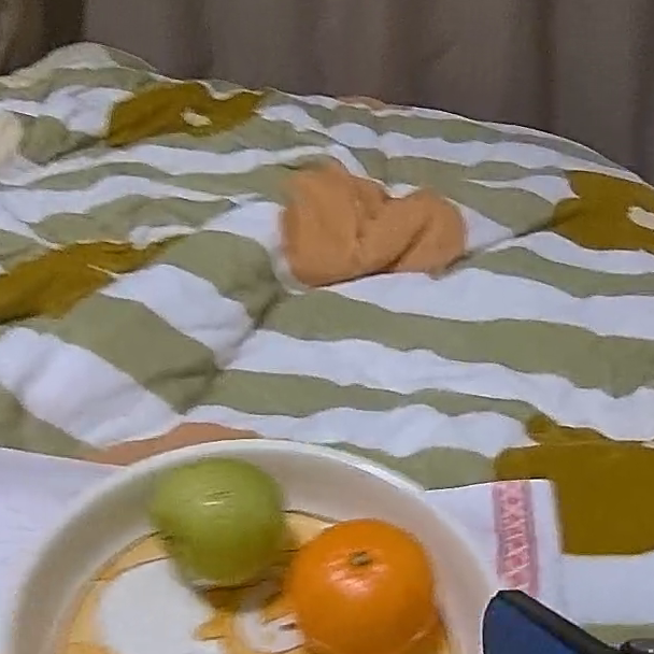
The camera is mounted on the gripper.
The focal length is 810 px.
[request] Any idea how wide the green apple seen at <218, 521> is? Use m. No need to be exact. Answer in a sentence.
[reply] The breadth of the green apple seen at <218, 521> is about 0.05 m.
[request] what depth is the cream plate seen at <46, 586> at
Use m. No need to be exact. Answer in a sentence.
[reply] The cream plate seen at <46, 586> lies at roughly 0.32 m from the camera.
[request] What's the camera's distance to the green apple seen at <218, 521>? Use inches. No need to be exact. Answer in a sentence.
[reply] In camera coordinates, the green apple seen at <218, 521> has a depth of 12 in.
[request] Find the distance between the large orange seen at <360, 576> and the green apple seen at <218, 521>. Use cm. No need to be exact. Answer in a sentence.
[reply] The large orange seen at <360, 576> and the green apple seen at <218, 521> sit about 6 cm from each other.
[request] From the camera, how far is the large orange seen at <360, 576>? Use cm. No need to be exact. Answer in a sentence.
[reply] From where the picture was taken, the large orange seen at <360, 576> is about 29 cm away.
